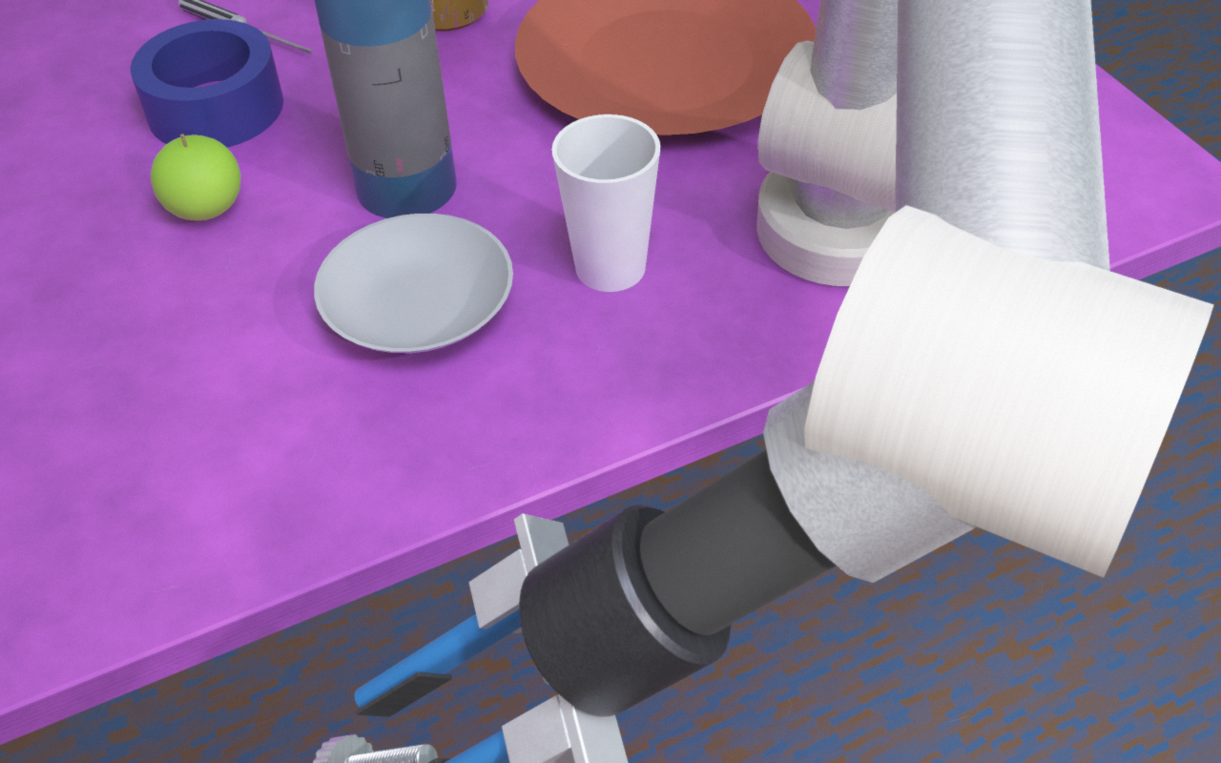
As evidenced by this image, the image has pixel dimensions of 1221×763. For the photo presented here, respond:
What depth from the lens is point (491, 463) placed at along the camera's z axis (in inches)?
33.15

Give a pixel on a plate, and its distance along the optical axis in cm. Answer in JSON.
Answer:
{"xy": [659, 58], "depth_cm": 111.7}

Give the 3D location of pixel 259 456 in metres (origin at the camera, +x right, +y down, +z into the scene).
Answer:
(-0.221, 0.047, 0.851)

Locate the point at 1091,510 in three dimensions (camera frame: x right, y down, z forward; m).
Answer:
(0.137, 0.037, 0.386)

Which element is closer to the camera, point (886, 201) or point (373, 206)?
point (886, 201)

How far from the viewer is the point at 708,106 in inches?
42.15

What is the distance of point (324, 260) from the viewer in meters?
0.932

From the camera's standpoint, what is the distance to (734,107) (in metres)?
1.059

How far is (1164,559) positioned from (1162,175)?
0.907m

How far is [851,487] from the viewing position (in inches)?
16.72

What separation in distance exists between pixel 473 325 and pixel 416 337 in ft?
0.132

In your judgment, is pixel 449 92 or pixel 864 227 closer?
pixel 864 227

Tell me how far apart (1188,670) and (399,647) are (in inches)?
38.45

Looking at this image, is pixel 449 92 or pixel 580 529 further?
pixel 580 529

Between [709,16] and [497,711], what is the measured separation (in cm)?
89.4

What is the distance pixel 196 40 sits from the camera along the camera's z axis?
1.088 meters

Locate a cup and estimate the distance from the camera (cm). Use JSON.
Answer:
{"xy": [608, 205], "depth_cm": 87.1}

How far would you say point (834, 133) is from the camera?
86.5 centimetres

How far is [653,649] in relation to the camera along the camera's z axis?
47.6 cm
